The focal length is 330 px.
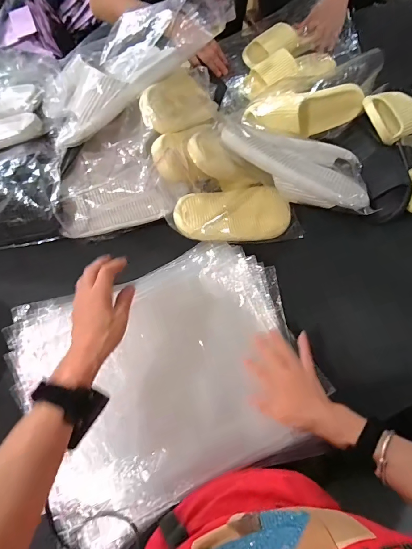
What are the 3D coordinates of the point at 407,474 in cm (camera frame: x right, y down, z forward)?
(22.4, 22.2, 37.8)

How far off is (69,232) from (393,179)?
65.2cm

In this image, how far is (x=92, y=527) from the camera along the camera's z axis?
0.450 meters

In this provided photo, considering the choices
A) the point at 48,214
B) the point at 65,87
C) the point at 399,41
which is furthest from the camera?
the point at 399,41

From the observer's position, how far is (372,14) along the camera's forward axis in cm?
158.4

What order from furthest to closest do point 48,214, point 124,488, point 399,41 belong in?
1. point 399,41
2. point 48,214
3. point 124,488

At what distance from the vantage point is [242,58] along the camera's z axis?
87.2cm

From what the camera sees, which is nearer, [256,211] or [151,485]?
[151,485]

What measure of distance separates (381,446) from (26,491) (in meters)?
0.385

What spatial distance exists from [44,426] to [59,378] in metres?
0.046

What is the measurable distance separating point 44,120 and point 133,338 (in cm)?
44.2

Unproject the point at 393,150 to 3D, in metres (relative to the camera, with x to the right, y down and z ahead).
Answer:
(0.367, -0.244, 0.651)

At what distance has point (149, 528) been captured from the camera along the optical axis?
440 millimetres

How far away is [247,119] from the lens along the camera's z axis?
0.708 meters

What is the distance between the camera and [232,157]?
0.591 m

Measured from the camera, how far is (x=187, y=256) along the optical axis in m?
0.605

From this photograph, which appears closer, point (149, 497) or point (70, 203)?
point (149, 497)

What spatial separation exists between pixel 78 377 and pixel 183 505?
0.230m

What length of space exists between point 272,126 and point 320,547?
27.45 inches

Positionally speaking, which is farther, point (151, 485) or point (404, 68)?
point (404, 68)

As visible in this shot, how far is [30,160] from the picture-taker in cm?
57.6

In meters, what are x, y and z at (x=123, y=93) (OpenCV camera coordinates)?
(-0.140, -0.305, 0.544)

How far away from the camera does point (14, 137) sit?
0.585 metres
